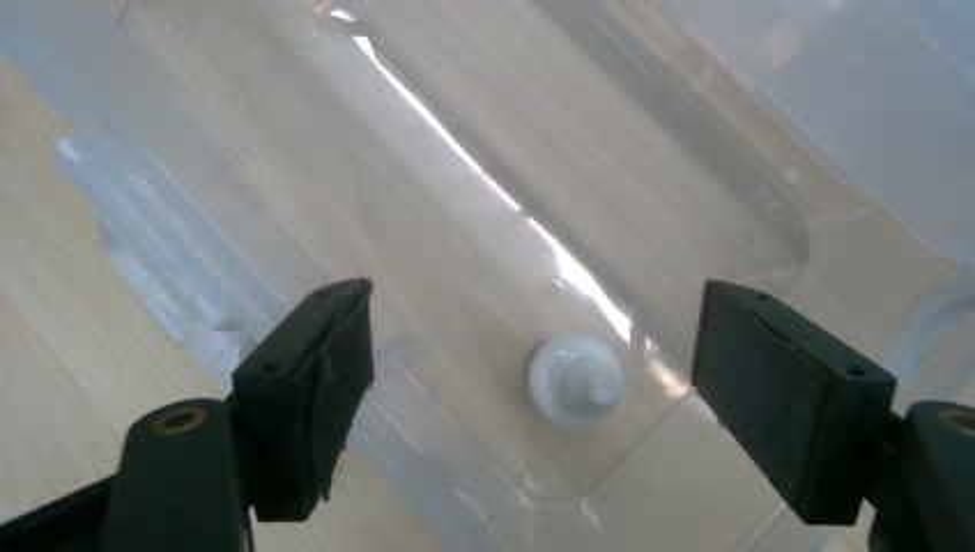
Q: I'm curious how wide the small white knob-like cap is. Measure in inches.
A: 1.6 inches
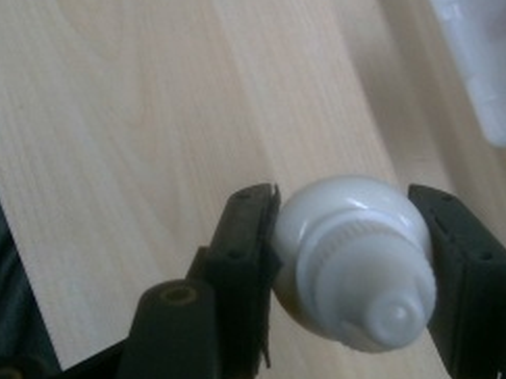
Q: I'm curious how wide the small white bottle is. Measure in inches.
A: 1.0 inches
